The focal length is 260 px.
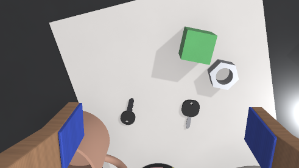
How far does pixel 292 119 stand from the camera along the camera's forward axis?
34.9cm

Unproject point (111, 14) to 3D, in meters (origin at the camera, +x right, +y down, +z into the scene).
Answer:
(-0.045, -0.083, 0.309)

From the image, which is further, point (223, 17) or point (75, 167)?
point (75, 167)

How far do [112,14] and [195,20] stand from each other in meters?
0.098

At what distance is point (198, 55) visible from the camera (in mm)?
288

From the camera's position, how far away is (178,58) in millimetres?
324

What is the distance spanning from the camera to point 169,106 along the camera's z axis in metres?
0.345

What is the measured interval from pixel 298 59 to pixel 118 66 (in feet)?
0.747

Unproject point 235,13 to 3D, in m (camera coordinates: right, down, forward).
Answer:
(0.102, -0.084, 0.305)

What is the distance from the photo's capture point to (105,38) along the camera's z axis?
319 mm

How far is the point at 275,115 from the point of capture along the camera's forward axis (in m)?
0.346

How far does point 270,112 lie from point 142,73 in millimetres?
180

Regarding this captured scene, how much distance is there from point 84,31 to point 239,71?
20.0 centimetres

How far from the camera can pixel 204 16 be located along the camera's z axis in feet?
1.008

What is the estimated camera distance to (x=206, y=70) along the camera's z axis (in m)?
0.329
